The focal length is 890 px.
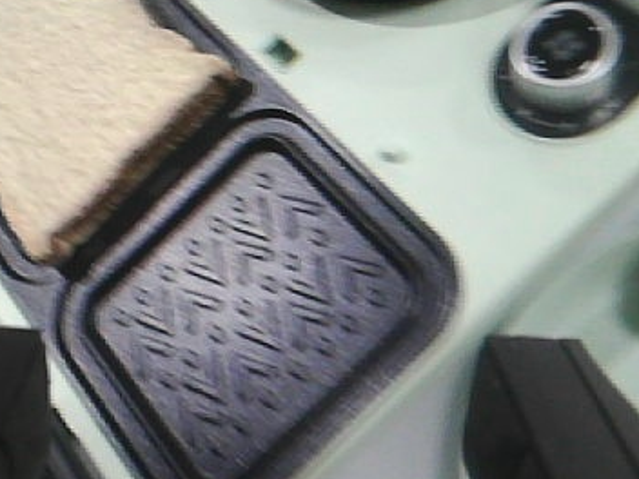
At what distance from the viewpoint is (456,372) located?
0.358 m

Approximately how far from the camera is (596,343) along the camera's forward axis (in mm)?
342

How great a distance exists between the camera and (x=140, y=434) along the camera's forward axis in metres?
0.331

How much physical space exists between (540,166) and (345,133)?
0.236ft

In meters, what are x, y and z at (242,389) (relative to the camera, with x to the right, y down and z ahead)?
(-0.028, 0.054, 0.326)

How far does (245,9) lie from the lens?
36.8 cm

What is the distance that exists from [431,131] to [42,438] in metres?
0.239

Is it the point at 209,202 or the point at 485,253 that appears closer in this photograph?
the point at 485,253

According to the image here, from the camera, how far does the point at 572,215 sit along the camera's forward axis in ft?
1.001

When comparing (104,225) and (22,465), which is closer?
(22,465)

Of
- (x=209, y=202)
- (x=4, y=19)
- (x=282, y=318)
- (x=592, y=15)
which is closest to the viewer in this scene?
(x=592, y=15)

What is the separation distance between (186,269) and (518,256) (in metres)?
0.126

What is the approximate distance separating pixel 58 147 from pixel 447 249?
163 mm

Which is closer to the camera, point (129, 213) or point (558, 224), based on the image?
point (558, 224)

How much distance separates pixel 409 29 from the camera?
341mm

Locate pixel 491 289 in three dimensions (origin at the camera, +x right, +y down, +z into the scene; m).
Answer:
(0.058, 0.017, 0.306)

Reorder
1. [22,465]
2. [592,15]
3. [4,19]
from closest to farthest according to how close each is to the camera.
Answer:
[22,465], [592,15], [4,19]

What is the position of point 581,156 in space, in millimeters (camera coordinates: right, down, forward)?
(89, -28, 308)

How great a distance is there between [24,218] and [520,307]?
0.196 meters

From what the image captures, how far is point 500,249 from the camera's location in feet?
1.010

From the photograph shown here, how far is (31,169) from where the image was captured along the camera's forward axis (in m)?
0.360

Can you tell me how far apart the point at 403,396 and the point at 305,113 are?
114 mm

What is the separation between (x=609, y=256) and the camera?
33.3cm
